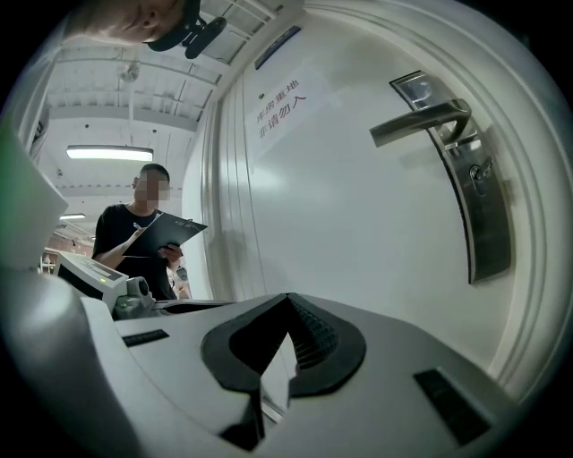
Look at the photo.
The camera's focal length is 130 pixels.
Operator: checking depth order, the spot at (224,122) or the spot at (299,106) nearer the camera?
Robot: The spot at (299,106).
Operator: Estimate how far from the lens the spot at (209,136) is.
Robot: 68.4cm.
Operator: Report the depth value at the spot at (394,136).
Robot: 10.9cm.
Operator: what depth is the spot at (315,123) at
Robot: 24.3cm.
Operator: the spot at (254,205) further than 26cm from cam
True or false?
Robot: True.
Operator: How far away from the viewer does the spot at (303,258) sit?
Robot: 27.6cm.
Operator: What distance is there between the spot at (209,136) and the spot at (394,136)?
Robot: 98.0cm.
